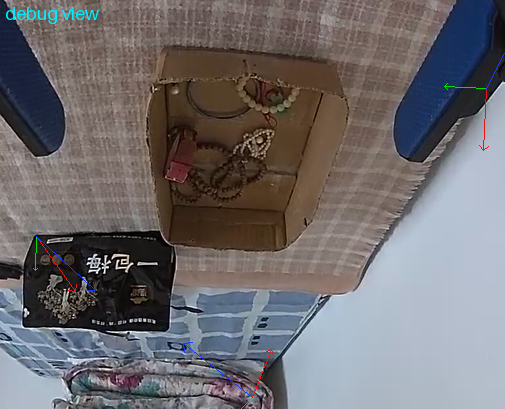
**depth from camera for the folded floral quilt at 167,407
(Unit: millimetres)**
approx. 1152 mm

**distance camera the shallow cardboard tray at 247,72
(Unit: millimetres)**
approx. 315 mm

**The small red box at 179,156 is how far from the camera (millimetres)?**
approx. 391 mm

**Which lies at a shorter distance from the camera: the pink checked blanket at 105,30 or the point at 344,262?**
the pink checked blanket at 105,30

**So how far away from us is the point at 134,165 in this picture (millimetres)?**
approx. 470 mm

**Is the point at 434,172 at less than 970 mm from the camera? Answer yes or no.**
yes

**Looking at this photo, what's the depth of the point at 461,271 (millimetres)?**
approx. 439 mm

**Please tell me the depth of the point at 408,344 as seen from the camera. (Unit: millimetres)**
approx. 539 mm

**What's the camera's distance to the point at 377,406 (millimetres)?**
approx. 600 mm

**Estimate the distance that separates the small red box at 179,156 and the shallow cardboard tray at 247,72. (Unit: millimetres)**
approx. 119 mm

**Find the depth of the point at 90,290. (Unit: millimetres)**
approx. 544 mm

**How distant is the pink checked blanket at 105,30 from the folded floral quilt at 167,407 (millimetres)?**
approx. 1175 mm

